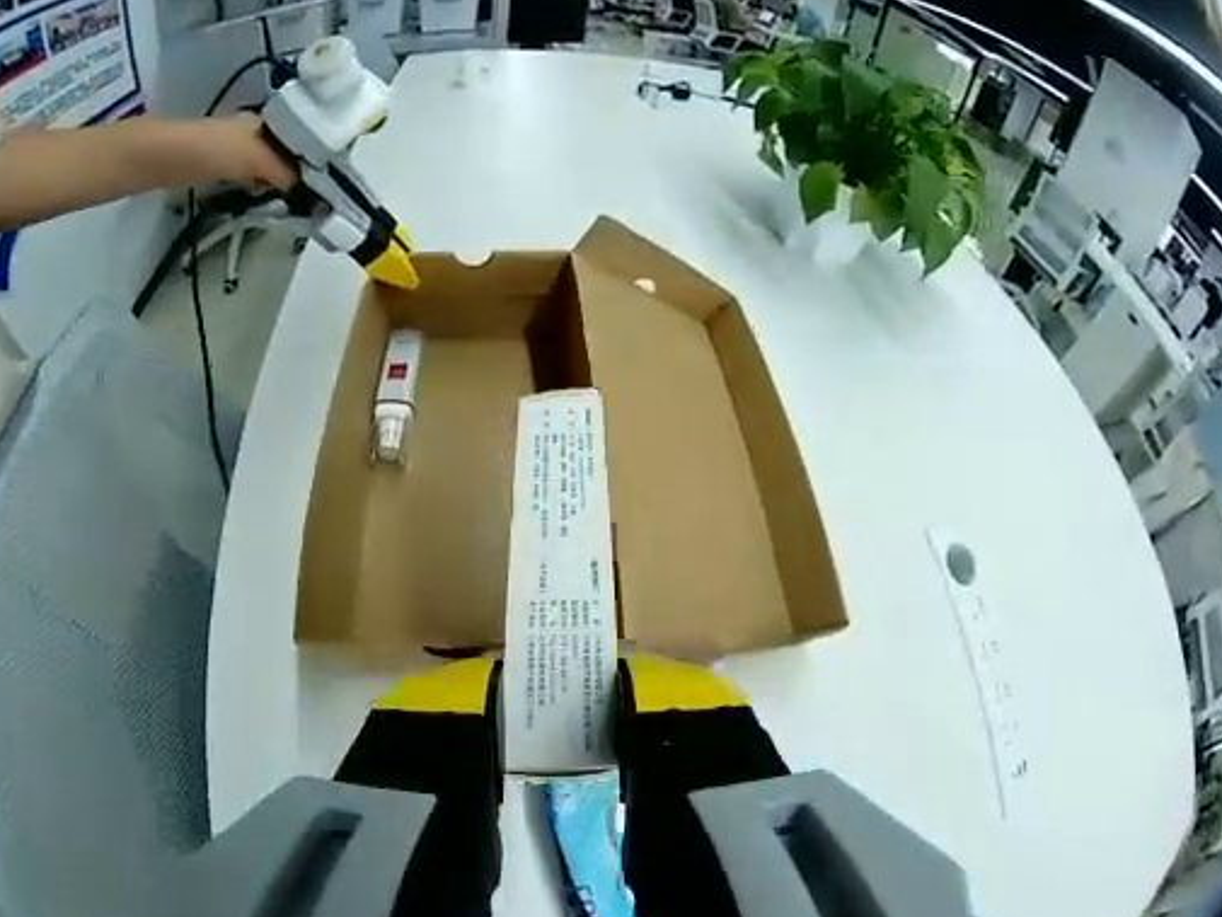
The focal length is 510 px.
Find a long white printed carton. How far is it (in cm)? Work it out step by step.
Location: (560, 567)
Edges: (506, 586), (613, 586)
Apparent size = 613 - 506 = 107 px
Physical size: about 2.7 cm
Distance = focal length * physical size / apparent size = 510 * 2.7 / 107 = 12.9 cm
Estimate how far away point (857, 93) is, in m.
0.371
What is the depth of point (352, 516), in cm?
30.2
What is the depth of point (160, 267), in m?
1.550
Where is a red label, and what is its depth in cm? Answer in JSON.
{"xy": [398, 371], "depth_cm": 37.2}
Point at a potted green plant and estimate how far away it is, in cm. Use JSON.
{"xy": [862, 119], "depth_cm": 40.0}
